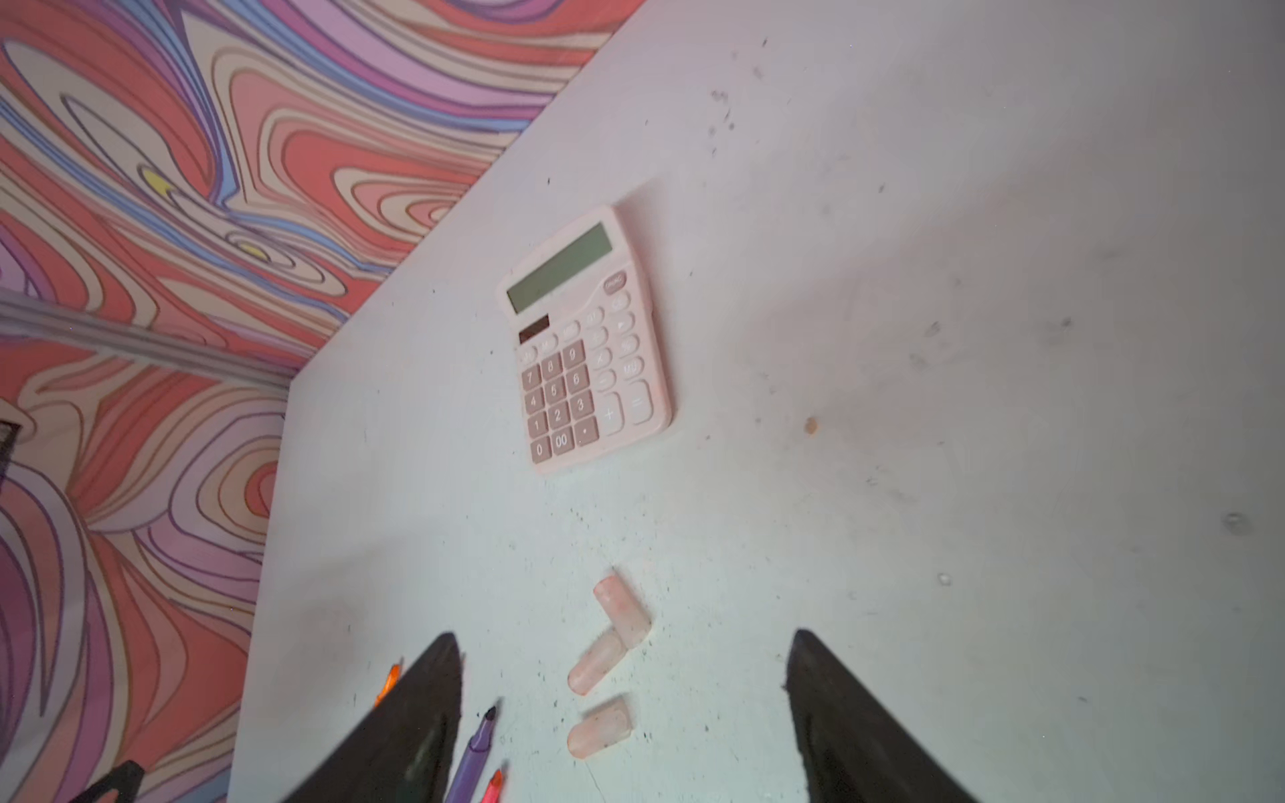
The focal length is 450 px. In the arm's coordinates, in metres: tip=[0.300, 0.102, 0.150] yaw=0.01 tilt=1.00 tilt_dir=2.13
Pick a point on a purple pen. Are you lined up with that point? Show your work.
Purple pen: at (479, 745)
Where the gripper would land if it went straight down: (813, 609)
Offset right in the picture ≈ -0.221 m
Offset up in the picture ≈ -0.085 m
Picture right, in the arm's axes = (cos(yaw), sin(yaw)) = (cos(0.01), sin(0.01)) = (1.000, 0.010)
Picture up, in the arm's axes = (-sin(yaw), cos(yaw)) = (-0.010, 1.000)
Move = offset right * picture right + offset up * picture up = -0.221 * (1.000, 0.010) + (-0.085) * (-0.010, 1.000) = (-0.220, -0.087) m
Target = tip + move = (0.300, 0.102) + (-0.220, -0.087) = (0.080, 0.015) m
Distance to move = sqrt((-0.220)^2 + (-0.087)^2) = 0.237 m
Lined up (within 0.02 m)? 0.237 >= 0.02, so no
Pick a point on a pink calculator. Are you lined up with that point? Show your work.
Pink calculator: at (573, 296)
Where the gripper would land if it went straight down: (813, 609)
Offset right in the picture ≈ -0.125 m
Offset up in the picture ≈ 0.183 m
Picture right, in the arm's axes = (cos(yaw), sin(yaw)) = (cos(0.01), sin(0.01)) = (1.000, 0.010)
Picture up, in the arm's axes = (-sin(yaw), cos(yaw)) = (-0.010, 1.000)
Move = offset right * picture right + offset up * picture up = -0.125 * (1.000, 0.010) + 0.183 * (-0.010, 1.000) = (-0.127, 0.182) m
Target = tip + move = (0.300, 0.102) + (-0.127, 0.182) = (0.173, 0.284) m
Distance to move = sqrt((-0.127)^2 + 0.182^2) = 0.222 m
Lined up (within 0.02 m)? 0.222 >= 0.02, so no
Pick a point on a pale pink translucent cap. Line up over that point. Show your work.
Pale pink translucent cap: at (609, 726)
Where the gripper would land if it went straight down: (813, 609)
Offset right in the picture ≈ -0.112 m
Offset up in the picture ≈ -0.057 m
Picture right, in the arm's axes = (cos(yaw), sin(yaw)) = (cos(0.01), sin(0.01)) = (1.000, 0.010)
Picture up, in the arm's axes = (-sin(yaw), cos(yaw)) = (-0.010, 1.000)
Move = offset right * picture right + offset up * picture up = -0.112 * (1.000, 0.010) + (-0.057) * (-0.010, 1.000) = (-0.111, -0.058) m
Target = tip + move = (0.300, 0.102) + (-0.111, -0.058) = (0.189, 0.044) m
Distance to move = sqrt((-0.111)^2 + (-0.058)^2) = 0.125 m
Already lined up (within 0.02 m)? 0.125 >= 0.02, so no
